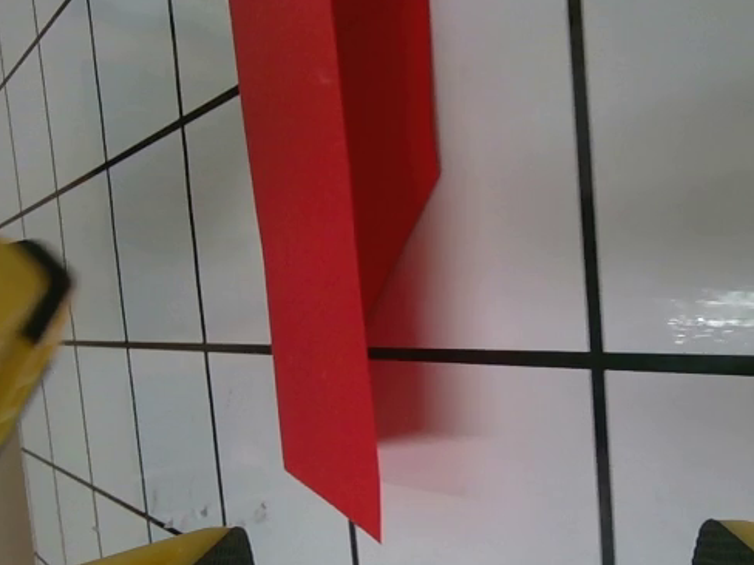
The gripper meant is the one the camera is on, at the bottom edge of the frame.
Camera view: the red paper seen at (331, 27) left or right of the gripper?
Left
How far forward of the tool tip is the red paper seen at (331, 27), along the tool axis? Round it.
About 11 centimetres
